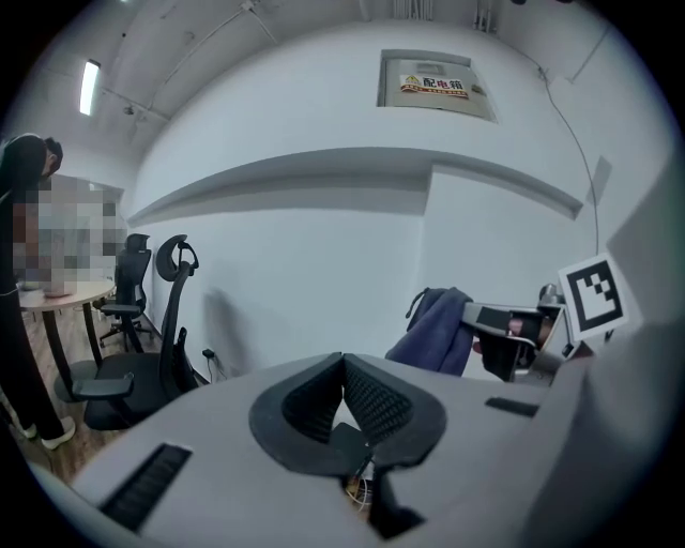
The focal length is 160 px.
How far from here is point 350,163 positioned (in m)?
0.505

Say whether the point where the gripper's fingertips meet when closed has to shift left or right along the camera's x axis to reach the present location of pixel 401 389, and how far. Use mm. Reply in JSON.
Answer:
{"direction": "right", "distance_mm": 19}

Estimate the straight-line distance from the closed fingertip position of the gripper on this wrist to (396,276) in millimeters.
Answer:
478

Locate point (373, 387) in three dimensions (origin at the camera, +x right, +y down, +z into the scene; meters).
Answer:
(0.016, 0.060, 0.074)

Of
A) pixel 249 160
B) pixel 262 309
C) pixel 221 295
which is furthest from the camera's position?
pixel 221 295

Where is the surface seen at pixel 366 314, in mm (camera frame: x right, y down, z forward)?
(92, 150, 584)

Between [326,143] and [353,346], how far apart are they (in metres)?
0.729

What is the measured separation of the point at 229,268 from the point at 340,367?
0.920 metres

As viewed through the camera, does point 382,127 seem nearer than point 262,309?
Yes

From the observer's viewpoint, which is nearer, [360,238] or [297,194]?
[360,238]

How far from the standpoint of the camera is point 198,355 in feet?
3.070

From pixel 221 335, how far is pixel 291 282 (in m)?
0.658

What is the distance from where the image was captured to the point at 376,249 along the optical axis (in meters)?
0.566

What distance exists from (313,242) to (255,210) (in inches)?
14.71

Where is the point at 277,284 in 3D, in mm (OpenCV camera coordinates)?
(-282, 47, 690)

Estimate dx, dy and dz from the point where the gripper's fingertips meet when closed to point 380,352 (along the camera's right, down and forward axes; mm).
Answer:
(140, 249, 463)

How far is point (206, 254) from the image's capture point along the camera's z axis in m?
0.849

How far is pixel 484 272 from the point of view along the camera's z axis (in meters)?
0.376

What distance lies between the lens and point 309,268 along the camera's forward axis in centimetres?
64.1

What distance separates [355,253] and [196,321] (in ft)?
4.009

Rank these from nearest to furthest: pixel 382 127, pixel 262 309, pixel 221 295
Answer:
pixel 382 127 → pixel 262 309 → pixel 221 295

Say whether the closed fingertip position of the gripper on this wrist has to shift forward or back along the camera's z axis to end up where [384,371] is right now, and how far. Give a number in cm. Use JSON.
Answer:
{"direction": "back", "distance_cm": 3.0}

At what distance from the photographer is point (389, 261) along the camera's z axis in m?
0.555

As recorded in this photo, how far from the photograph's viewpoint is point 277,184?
0.674 m

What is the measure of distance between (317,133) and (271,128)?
9.75 inches

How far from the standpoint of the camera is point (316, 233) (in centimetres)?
62.8

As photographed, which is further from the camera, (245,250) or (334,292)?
(245,250)
